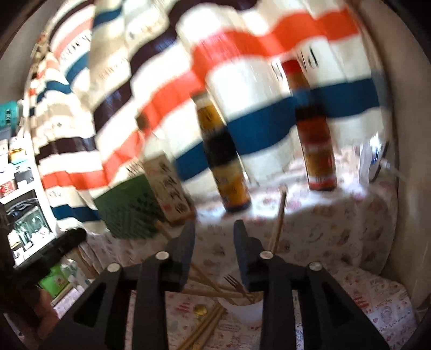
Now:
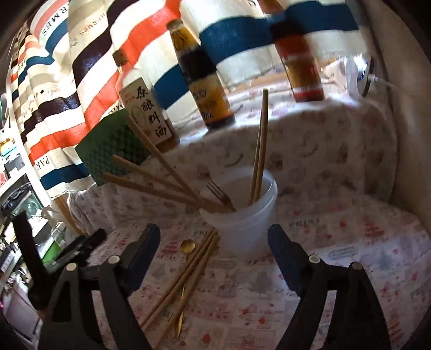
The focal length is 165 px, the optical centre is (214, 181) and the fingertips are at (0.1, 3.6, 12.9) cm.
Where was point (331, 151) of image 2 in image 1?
[334, 237]
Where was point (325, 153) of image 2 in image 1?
[328, 238]
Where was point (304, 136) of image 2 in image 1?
[312, 227]
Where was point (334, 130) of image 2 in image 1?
[339, 221]
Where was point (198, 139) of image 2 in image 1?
[216, 221]
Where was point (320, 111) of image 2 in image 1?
[330, 206]
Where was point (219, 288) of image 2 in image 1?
[226, 346]
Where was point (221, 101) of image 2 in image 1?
[240, 188]
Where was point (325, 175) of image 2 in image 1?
[326, 254]
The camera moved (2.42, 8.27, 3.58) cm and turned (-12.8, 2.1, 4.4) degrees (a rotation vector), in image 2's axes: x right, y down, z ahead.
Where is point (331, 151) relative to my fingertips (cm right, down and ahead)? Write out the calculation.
Same point in image 1: (334, 237)
Lens distortion: too large to triangulate
Estimated depth ≈ 22.8 cm
Right of the camera ≈ 20.1 cm
Down from the camera ≈ -5.2 cm
Offset = (right, down, depth) - fingertips = (20.1, -5.2, 22.8) - (0.1, 3.6, 12.9) = (20.0, -8.8, 9.9) cm
Is that point where the fingertips would close? no
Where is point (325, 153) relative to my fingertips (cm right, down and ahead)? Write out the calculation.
Same point in image 1: (328, 238)
Lens distortion: too large to triangulate
Estimated depth ≈ 23.3 cm
Right of the camera ≈ 18.9 cm
Down from the camera ≈ -4.9 cm
Offset = (right, down, depth) - fingertips = (18.9, -4.9, 23.3) - (0.1, 3.6, 12.9) = (18.8, -8.5, 10.4) cm
Is that point where the fingertips would close? no
